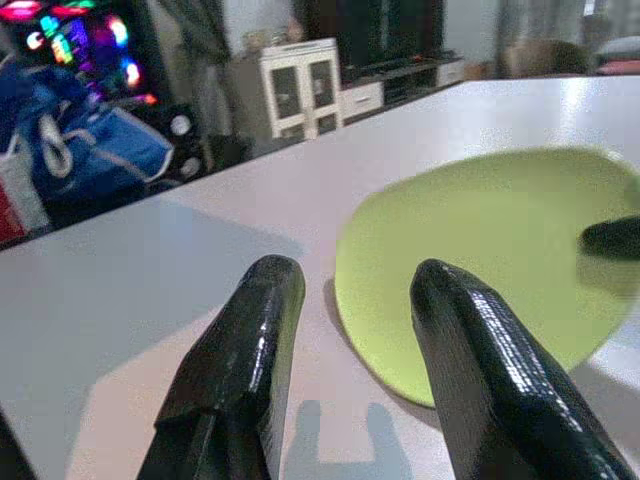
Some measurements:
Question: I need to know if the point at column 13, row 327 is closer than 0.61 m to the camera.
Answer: Yes.

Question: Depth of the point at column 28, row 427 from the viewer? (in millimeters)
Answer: Depth: 259 mm.

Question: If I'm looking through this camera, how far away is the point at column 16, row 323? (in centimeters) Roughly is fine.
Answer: I'd estimate 38 cm.

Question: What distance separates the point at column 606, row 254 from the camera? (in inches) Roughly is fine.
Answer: Somewhere near 9 in.

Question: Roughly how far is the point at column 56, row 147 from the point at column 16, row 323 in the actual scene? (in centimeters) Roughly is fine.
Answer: Roughly 37 cm.

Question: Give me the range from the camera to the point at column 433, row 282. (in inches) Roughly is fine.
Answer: The point at column 433, row 282 sits about 3 in away.

